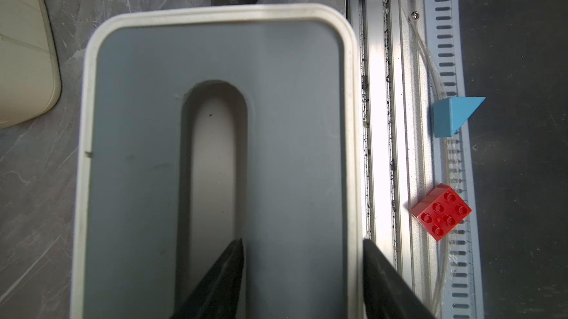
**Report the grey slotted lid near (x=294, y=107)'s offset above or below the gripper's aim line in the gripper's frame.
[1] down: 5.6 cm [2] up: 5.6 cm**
2

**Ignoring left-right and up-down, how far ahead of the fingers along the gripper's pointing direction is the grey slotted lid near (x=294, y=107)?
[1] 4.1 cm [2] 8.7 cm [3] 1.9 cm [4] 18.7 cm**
3

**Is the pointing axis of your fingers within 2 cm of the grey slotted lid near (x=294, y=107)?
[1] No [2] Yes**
1

